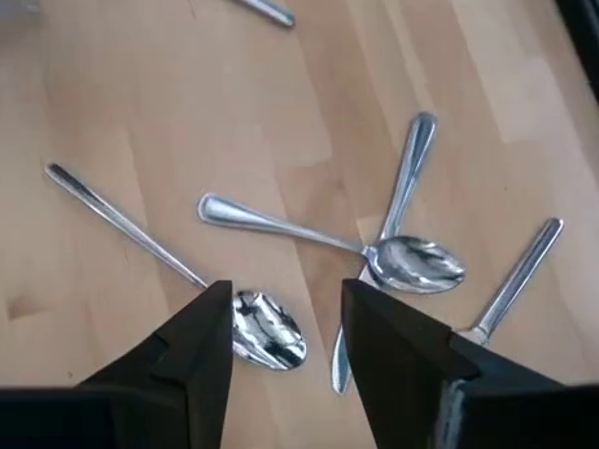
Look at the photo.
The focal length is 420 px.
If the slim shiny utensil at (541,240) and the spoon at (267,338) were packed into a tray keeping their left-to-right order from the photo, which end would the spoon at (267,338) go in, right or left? left
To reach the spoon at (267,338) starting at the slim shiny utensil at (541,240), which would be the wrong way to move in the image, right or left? right
